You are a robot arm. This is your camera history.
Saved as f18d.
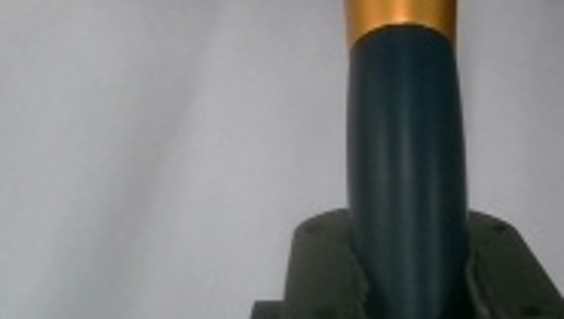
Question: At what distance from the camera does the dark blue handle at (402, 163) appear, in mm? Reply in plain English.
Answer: 80 millimeters or so.

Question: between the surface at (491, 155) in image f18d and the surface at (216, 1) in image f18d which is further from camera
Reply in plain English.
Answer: That would be the surface at (216, 1) in image f18d.

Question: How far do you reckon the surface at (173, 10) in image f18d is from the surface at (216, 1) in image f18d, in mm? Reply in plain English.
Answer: That's roughly 16 millimeters.

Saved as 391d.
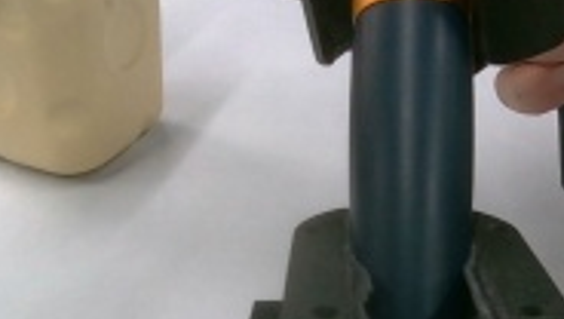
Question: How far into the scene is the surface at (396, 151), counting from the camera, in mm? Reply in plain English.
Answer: Its depth is about 79 millimeters.

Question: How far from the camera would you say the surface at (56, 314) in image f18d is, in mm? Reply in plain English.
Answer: It's 178 millimeters away.

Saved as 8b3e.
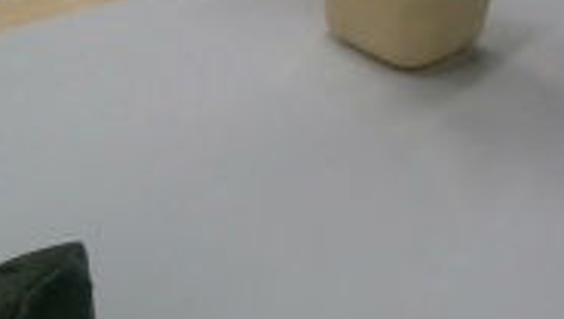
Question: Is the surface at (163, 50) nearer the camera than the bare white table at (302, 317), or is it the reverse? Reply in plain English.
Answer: The bare white table at (302, 317) is closest.

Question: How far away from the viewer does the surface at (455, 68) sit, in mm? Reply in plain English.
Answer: Around 399 millimeters.

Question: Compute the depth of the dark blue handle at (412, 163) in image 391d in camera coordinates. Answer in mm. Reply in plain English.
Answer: 79 millimeters, roughly.

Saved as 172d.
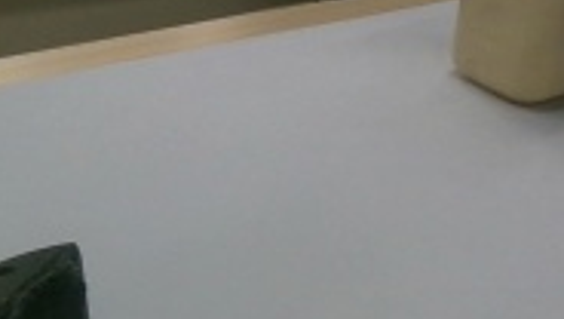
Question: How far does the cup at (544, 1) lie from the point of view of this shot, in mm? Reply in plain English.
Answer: Maybe 388 millimeters.

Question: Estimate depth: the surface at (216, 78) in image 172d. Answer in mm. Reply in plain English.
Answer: I'd say 441 millimeters.

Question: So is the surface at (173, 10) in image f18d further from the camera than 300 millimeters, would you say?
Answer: no

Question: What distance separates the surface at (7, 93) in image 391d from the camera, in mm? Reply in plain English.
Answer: The depth is 292 millimeters.

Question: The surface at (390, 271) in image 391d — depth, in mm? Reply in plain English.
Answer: 78 millimeters, roughly.

